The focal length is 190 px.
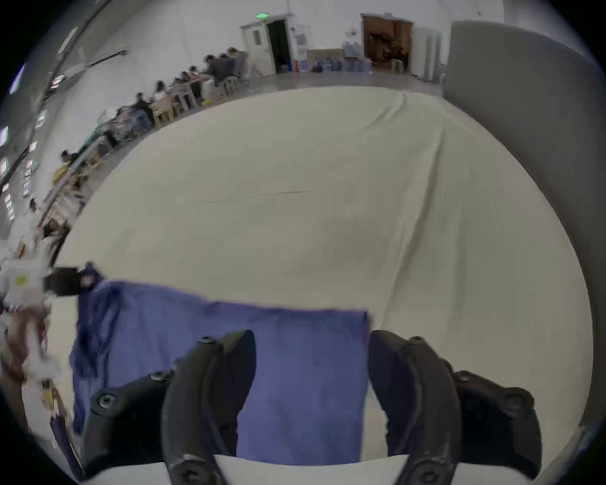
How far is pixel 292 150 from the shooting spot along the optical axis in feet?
1.25

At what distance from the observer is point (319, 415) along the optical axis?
12.5cm

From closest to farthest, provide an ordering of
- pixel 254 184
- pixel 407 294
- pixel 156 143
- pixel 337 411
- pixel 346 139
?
1. pixel 337 411
2. pixel 407 294
3. pixel 254 184
4. pixel 346 139
5. pixel 156 143

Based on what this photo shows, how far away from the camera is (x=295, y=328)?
17.8 cm

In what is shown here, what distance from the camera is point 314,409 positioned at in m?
0.13

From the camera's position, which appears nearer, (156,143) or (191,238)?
(191,238)

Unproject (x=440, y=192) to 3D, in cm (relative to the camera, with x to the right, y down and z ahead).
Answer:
(22.7, -8.5, 25.9)

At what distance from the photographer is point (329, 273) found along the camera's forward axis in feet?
0.70

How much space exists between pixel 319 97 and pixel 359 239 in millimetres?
698

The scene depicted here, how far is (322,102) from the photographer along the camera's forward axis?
1.864 ft

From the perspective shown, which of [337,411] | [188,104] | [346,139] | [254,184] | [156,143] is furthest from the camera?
[188,104]

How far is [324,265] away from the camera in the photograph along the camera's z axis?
220 millimetres

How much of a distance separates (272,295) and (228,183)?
0.25m

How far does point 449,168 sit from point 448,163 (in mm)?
21

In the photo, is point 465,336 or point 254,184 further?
point 254,184

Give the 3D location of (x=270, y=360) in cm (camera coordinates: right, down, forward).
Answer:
(-3.2, 11.3, 16.0)

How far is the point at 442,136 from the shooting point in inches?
14.59

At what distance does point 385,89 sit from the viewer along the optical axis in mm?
662

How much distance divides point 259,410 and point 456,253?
0.29m

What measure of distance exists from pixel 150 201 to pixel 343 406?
548 millimetres

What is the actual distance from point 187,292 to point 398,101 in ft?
2.83

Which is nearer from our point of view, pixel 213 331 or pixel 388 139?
pixel 213 331

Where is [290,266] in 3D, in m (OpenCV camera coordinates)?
(-0.015, 0.029, 0.226)
